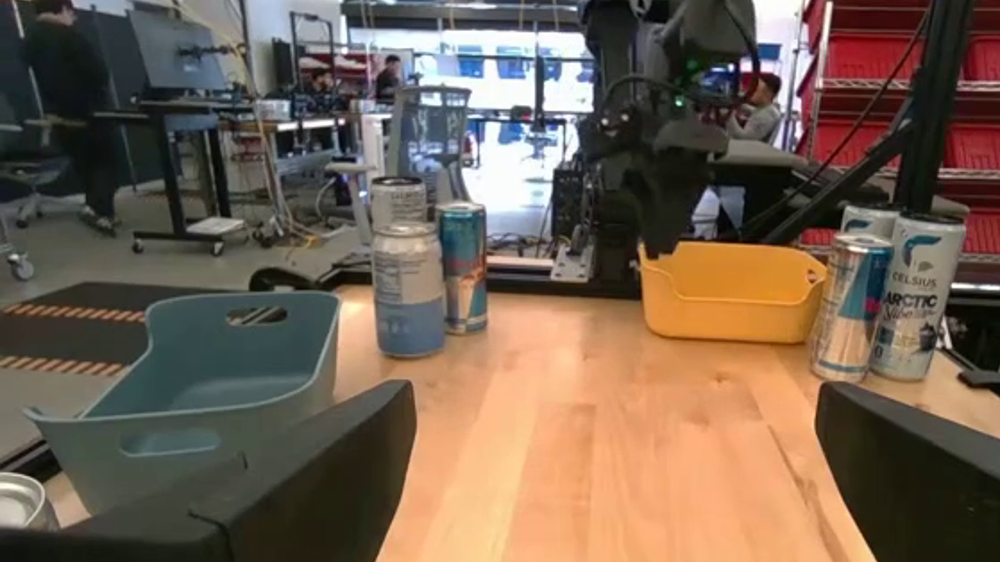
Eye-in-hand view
Input: From the camera's viewpoint, on which side of the slim blue-and-silver can @ (406, 246) is the soda can @ (927, 235) located: right or left?
Output: right
Input: Would pushing the soda can @ (927, 235) away from the blue-tabbed can @ (458, 215) send it rightward in this image?
Output: yes
